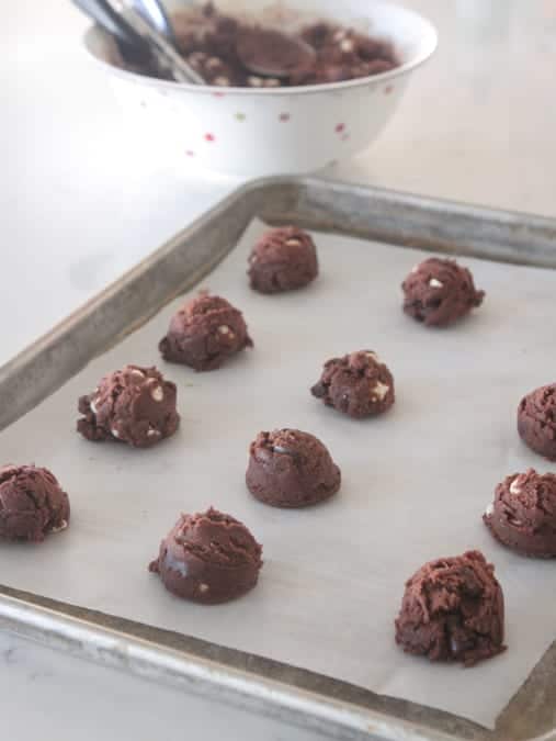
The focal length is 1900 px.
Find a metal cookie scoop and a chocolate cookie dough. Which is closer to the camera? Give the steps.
Metal cookie scoop: at (273, 53), depth ≈ 108.5 cm
Chocolate cookie dough: at (453, 610), depth ≈ 71.7 cm
Depths: 71.7 < 108.5
Answer: chocolate cookie dough
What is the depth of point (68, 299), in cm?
95.1
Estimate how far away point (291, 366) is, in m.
0.89
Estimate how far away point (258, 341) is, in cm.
90.9
